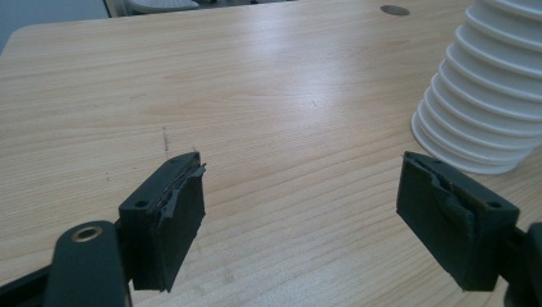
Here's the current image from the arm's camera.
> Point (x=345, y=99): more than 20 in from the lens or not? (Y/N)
N.
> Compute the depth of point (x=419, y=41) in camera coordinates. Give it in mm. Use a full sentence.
From the viewpoint of this photo, point (x=419, y=41) is 385 mm away.
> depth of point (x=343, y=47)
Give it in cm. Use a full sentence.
The camera is separated from point (x=343, y=47) by 35.9 cm.
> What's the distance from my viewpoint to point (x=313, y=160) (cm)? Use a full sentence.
The depth of point (x=313, y=160) is 21.8 cm.
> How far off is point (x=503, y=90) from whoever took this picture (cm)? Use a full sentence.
The distance from the camera to point (x=503, y=90) is 17.2 cm.
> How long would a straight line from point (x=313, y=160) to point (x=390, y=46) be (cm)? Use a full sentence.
The 3D distance between point (x=313, y=160) and point (x=390, y=46) comes to 24.5 cm.
